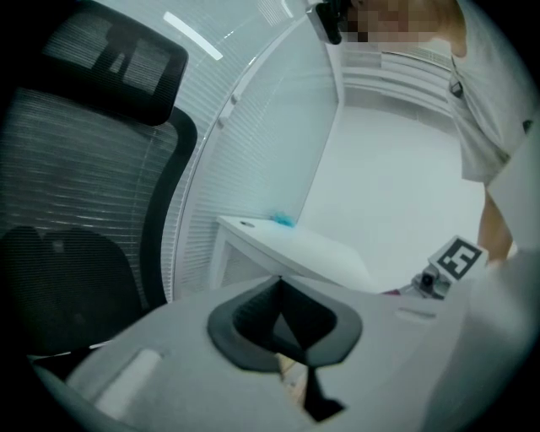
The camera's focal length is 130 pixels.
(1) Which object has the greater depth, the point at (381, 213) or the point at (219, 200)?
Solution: point at (381, 213)
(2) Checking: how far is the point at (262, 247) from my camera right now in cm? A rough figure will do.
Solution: 38
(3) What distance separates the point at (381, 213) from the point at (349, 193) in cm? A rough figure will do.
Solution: 38
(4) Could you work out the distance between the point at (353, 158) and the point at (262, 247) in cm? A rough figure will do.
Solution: 140
